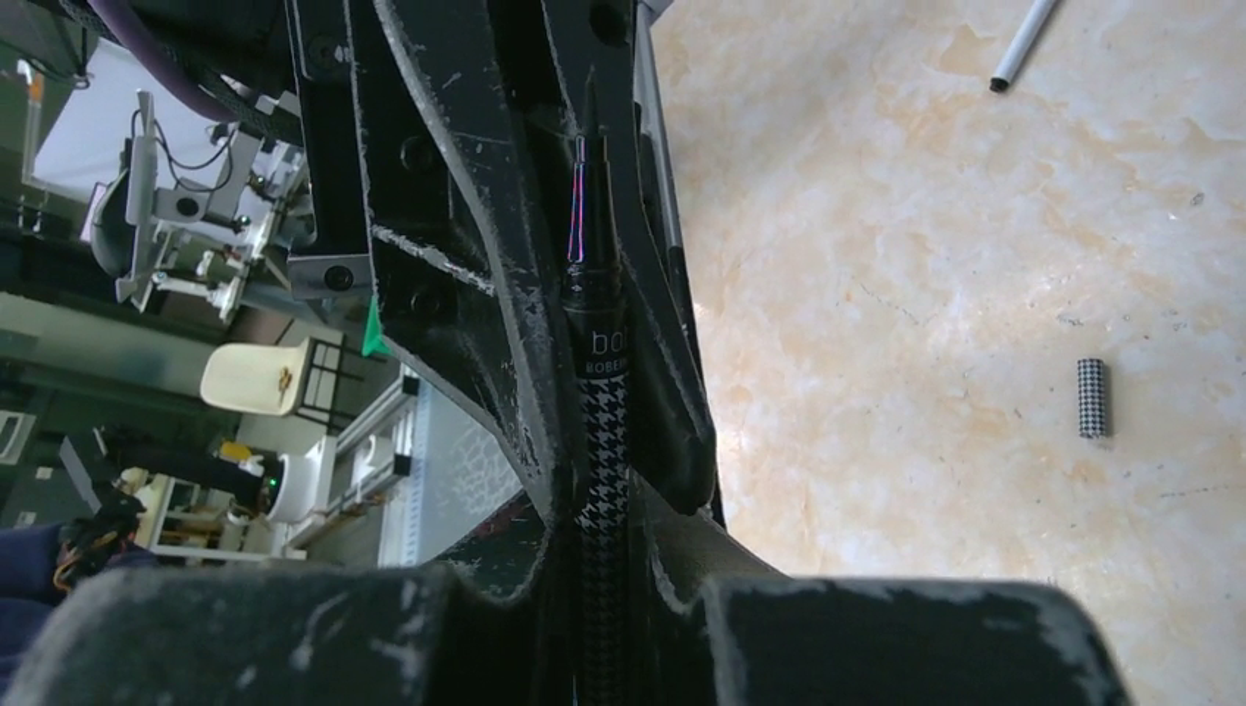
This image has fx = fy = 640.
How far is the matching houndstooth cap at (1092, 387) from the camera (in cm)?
28.7
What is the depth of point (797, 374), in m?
0.42
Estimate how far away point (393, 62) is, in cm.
12.0
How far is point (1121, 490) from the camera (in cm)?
26.7
